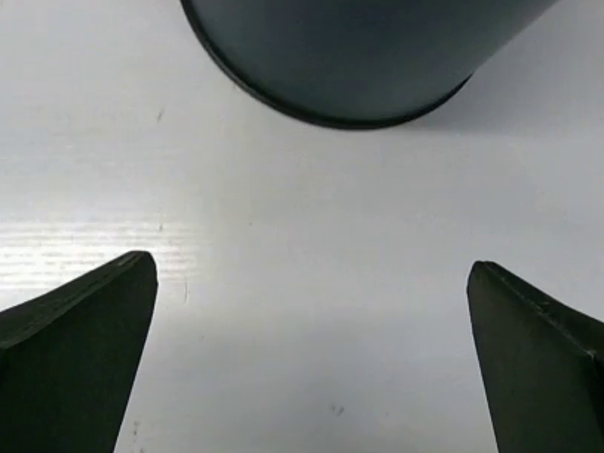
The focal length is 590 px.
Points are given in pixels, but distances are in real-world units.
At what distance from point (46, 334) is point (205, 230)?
0.260 m

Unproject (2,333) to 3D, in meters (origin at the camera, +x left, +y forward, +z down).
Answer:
(0.047, 0.094, 0.017)

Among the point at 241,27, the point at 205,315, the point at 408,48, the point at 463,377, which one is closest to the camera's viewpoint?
the point at 408,48

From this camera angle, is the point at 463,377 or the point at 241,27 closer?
the point at 241,27

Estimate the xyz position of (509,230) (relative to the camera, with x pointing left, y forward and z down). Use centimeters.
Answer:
(-14.6, 40.1, 0.3)

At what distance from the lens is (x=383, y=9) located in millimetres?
243

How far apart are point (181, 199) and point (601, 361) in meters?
0.303

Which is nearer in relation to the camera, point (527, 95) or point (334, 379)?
point (334, 379)

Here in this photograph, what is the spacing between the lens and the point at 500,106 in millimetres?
414

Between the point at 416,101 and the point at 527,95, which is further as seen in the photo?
the point at 527,95

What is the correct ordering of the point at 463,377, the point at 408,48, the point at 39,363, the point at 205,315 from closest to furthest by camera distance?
the point at 39,363 → the point at 408,48 → the point at 205,315 → the point at 463,377

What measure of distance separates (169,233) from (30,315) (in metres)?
0.254

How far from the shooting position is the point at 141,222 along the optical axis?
1.152ft

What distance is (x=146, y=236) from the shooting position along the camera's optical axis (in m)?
0.351

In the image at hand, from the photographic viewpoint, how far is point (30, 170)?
1.122ft

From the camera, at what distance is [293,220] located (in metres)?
0.370

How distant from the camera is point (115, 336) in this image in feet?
0.419

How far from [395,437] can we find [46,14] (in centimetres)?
33.6

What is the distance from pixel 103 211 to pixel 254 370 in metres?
0.129

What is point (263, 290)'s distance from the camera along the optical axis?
361 millimetres

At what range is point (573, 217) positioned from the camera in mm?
414

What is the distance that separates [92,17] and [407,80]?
0.654 feet

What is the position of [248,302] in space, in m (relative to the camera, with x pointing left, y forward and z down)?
(0.032, 0.358, 0.046)
